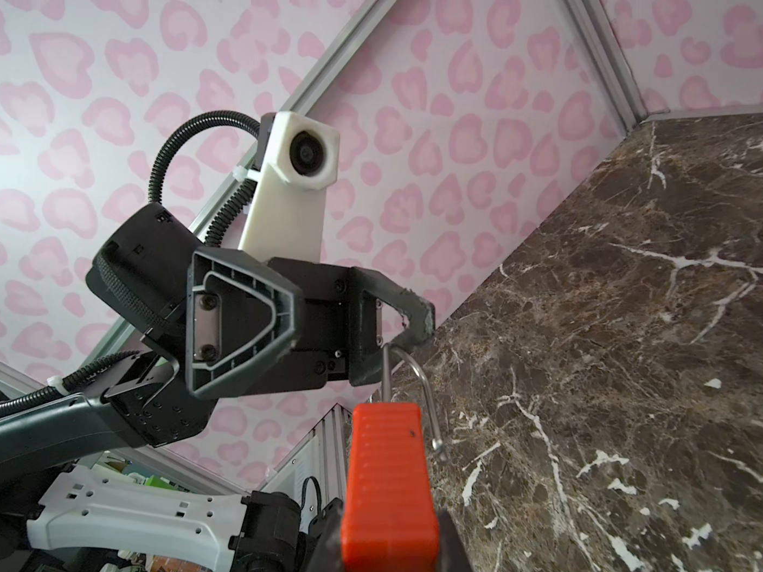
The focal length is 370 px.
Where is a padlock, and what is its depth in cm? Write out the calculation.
Pixel: (390, 525)
Endpoints: (343, 517), (434, 512)
Span in pixels = √((434 − 343)² + (517 − 512)²) = 91 px
Physical span ≈ 1.9 cm
Depth = focal length × physical span / span in pixels = 370 × 1.9 / 91 = 7.7 cm
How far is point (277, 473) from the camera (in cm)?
77.4
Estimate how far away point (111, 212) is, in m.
0.560
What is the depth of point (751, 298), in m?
0.320
